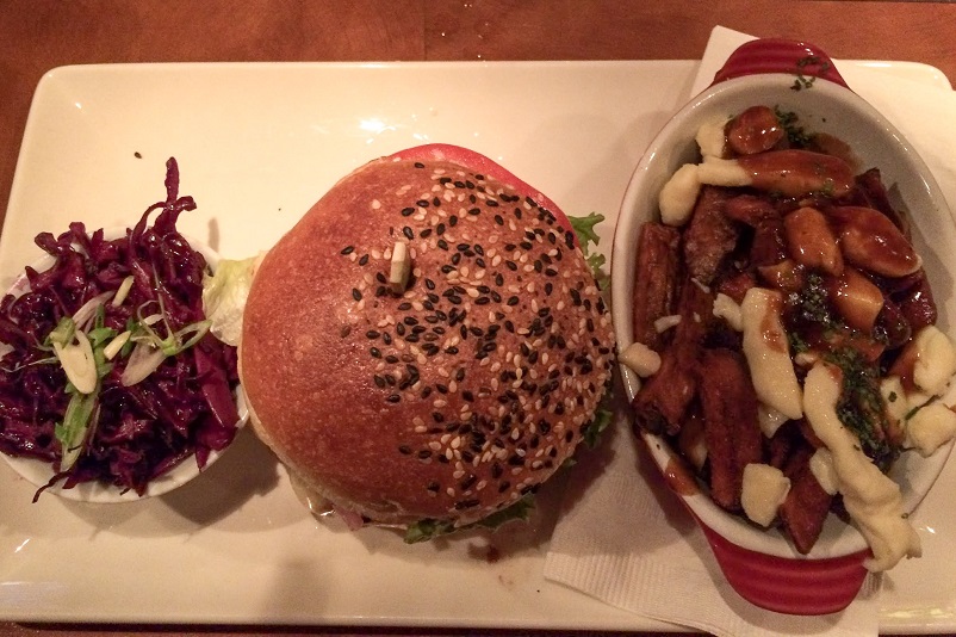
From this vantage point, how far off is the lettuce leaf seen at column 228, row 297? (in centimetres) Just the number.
31.4

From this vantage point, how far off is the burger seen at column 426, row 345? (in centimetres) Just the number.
25.6

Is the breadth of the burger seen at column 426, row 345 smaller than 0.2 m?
Yes.

